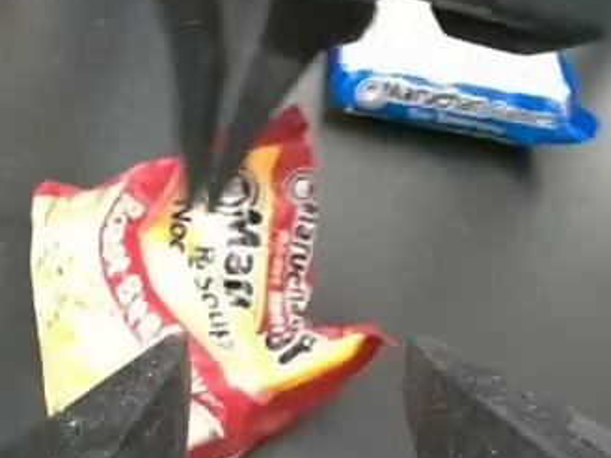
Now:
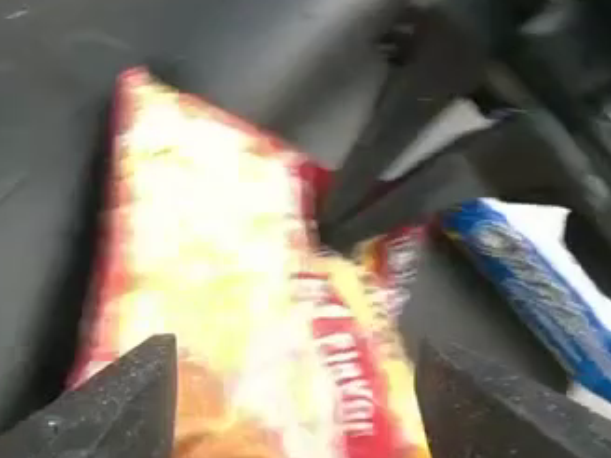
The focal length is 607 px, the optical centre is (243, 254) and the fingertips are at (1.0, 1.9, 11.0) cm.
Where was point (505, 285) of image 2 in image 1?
[410, 116]
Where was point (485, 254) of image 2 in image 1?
[377, 107]
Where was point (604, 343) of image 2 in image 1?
[516, 104]
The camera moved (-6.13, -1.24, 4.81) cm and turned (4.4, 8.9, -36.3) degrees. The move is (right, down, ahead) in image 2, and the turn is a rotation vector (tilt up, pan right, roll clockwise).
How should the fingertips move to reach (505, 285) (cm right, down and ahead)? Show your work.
Same point in image 1: (410, 116)
Lens distortion: small
Corrected for the turn = (410, 116) rotated by (-4.4, -8.9, 36.3) degrees = (349, 257)
Disparity in x = 349 - 505 = -156 px
Pixels from centre = 349 - 243 = 106 px
Depth = (focal length · move right - pixels from centre · move ahead) / disparity = (607 · (-6.13) - 106 · 4.81) / (-156) = (-3720.91 - 509.86) / (-156) = -4230.77 / (-156) = 27.1 cm
Right of the camera = (x - centre x) · depth / focal length = (505 - 243) · 27.1 / 607 = 11.7 cm
Down from the camera = (y - centre y) · depth / focal length = (285 - 254) · 27.1 / 607 = 1.4 cm
Offset = (right, down, depth) - fingertips = (11.7, 1.4, 27.1) - (1.0, 1.9, 11.0) = (10.7, -0.5, 16.1) cm
Is that point where the fingertips would close? no
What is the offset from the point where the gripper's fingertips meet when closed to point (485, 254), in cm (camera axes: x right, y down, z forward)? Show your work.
Same point in image 1: (377, 107)
Lens distortion: small
Corrected for the turn = (377, 107) rotated by (-4.4, -8.9, 36.3) degrees = (330, 231)
Disparity in x = 330 - 485 = -155 px
Pixels from centre = 330 - 243 = 87 px
Depth = (focal length · move right - pixels from centre · move ahead) / disparity = (607 · (-6.13) - 87 · 4.81) / (-155) = (-3720.91 - 418.47) / (-155) = -4139.38 / (-155) = 26.7 cm
Right of the camera = (x - centre x) · depth / focal length = (485 - 243) · 26.7 / 607 = 10.6 cm
Down from the camera = (y - centre y) · depth / focal length = (254 - 254) · 26.7 / 607 = 0.0 cm
Offset = (right, down, depth) - fingertips = (10.6, 0.0, 26.7) - (1.0, 1.9, 11.0) = (9.6, -1.9, 15.7) cm
Is that point where the fingertips would close? no
